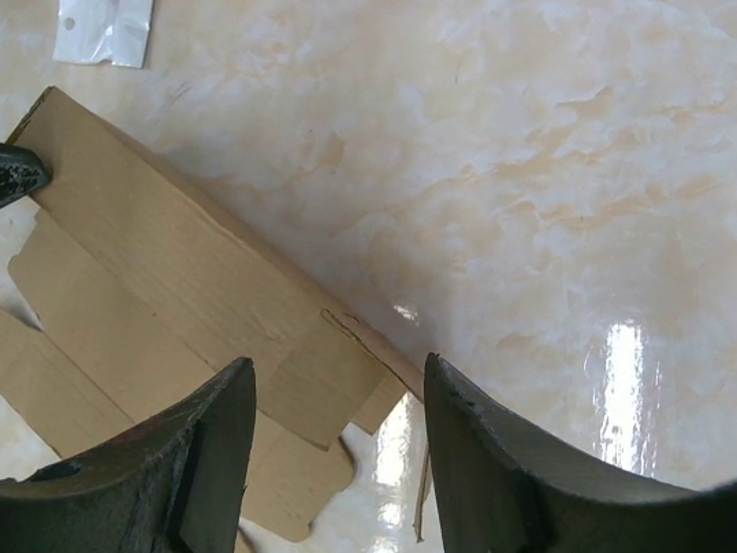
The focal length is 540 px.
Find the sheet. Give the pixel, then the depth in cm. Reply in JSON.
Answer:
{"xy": [163, 262], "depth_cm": 22.6}

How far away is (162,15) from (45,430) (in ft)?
0.92

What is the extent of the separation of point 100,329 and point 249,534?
15.9cm

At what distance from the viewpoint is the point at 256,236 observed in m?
0.29

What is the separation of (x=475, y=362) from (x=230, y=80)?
225 millimetres

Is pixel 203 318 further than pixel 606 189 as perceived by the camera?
No

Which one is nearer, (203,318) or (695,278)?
(203,318)

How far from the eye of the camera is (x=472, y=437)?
9.2 centimetres

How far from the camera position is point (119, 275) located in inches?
9.11

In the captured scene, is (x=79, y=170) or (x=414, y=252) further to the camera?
(x=414, y=252)

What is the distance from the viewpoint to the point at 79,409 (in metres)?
0.34

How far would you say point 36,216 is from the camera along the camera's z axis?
0.36m

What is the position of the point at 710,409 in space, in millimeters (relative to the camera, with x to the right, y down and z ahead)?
(165, 64, 258)

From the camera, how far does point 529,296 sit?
0.28 meters

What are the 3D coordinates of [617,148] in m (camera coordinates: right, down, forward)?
(0.128, -0.065, 0.279)

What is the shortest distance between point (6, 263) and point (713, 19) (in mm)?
448

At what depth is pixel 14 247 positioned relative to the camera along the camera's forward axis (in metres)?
0.36

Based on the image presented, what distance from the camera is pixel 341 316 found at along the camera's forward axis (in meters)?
0.21
